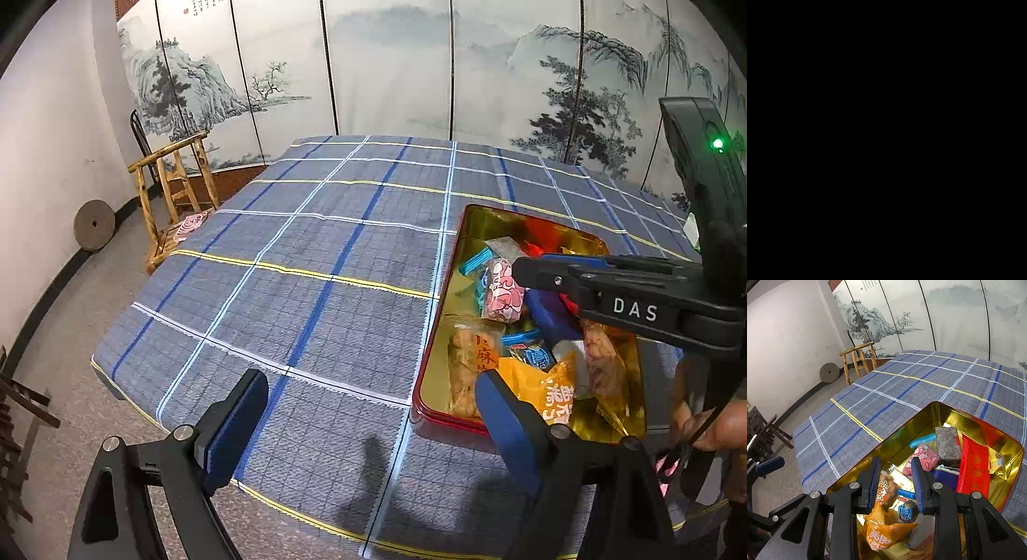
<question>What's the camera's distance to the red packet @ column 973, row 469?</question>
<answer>13.2 centimetres.</answer>
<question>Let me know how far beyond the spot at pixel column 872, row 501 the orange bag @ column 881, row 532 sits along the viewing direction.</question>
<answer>3.2 centimetres.</answer>
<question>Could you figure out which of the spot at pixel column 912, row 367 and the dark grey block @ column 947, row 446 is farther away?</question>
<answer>The spot at pixel column 912, row 367.</answer>
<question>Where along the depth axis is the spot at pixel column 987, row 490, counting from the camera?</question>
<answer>11.6 centimetres.</answer>
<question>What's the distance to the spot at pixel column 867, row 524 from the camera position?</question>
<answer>12.3 centimetres.</answer>
